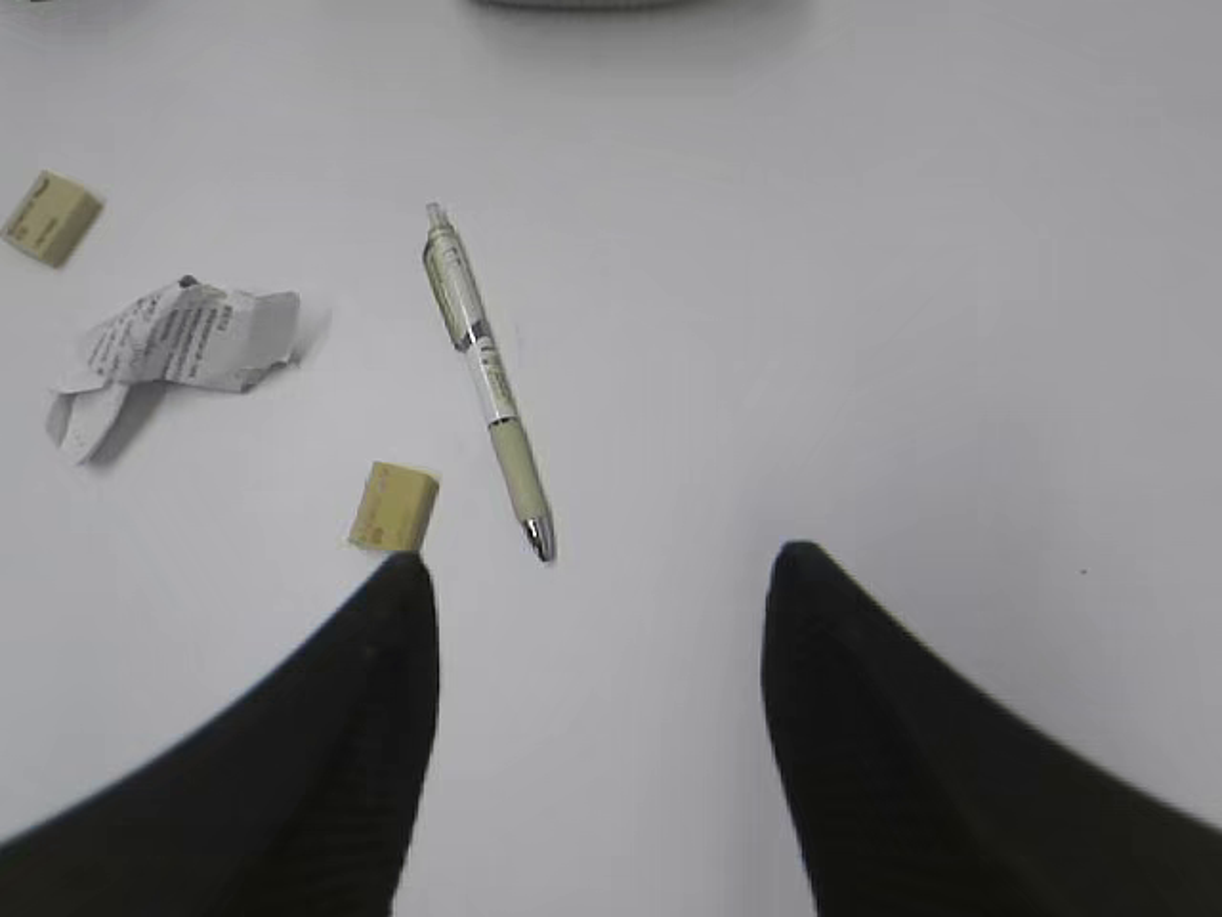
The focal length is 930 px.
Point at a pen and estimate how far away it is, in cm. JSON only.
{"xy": [447, 266], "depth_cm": 36.1}
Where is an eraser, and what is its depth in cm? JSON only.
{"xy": [58, 211], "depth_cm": 36.4}
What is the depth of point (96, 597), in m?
0.342
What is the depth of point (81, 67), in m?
0.390
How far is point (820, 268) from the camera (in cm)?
37.0
